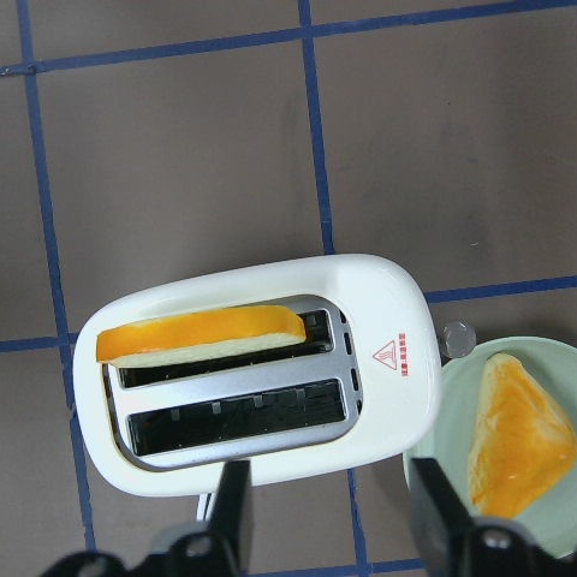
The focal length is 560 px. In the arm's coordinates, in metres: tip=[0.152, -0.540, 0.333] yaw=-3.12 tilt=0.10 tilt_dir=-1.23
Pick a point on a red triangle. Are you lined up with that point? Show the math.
Red triangle: pixel (386, 355)
Spot straight below the gripper: (319, 384)
Gap right in the picture ≈ 0.040 m
Gap up in the picture ≈ 0.018 m
Picture right, in the arm's axes = (cos(yaw), sin(yaw)) = (cos(-3.12), sin(-3.12)) = (-1.000, -0.022)
Picture up, in the arm's axes = (-sin(yaw), cos(yaw)) = (0.022, -1.000)
Move = gap right · picture right + gap up · picture up = 0.040 · (-1.000, -0.022) + 0.018 · (0.022, -1.000) = (-0.040, -0.019) m
Target = tip + move = (0.152, -0.540) + (-0.040, -0.019) = (0.112, -0.559) m
Length of the move = √((-0.040)² + (-0.019)²) = 0.044 m
Lined up (within 0.02 m)? 0.044 ≥ 0.02, so no
